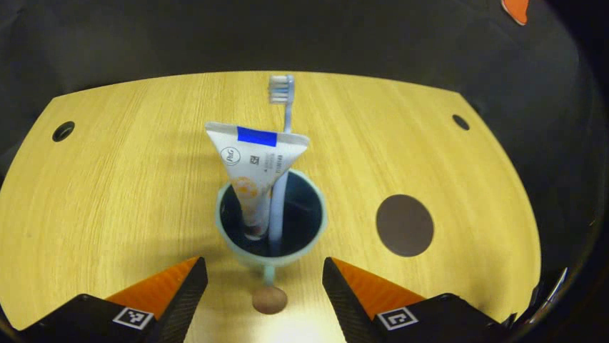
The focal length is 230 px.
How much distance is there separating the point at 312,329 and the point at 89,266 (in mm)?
272

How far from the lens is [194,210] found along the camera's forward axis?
0.803 feet

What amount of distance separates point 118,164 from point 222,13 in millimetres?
312

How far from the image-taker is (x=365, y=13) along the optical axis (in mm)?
293

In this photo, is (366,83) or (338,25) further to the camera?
(366,83)

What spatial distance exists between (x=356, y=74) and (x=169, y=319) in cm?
51.2

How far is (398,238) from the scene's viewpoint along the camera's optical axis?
277mm

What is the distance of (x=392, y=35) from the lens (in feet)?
1.114

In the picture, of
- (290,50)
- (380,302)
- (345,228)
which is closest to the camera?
(380,302)

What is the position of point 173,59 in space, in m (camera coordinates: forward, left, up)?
(0.323, 0.233, 0.238)

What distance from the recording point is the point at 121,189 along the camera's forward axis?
0.228m

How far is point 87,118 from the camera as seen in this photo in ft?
0.902

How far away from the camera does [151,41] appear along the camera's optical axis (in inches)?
10.50

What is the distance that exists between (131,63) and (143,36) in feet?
0.261

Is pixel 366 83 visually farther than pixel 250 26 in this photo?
Yes

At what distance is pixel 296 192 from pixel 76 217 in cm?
29.6

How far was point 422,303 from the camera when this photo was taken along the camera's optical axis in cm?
8.0

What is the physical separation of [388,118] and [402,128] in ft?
0.111

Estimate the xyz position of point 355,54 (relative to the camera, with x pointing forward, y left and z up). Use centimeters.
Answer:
(38.4, -10.9, 25.2)

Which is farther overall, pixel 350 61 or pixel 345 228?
pixel 350 61

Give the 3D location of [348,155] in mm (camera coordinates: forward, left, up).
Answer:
(342, -68, 27)

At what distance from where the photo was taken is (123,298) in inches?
2.71

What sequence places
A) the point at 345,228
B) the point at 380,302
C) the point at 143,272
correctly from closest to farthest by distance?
the point at 380,302 < the point at 143,272 < the point at 345,228
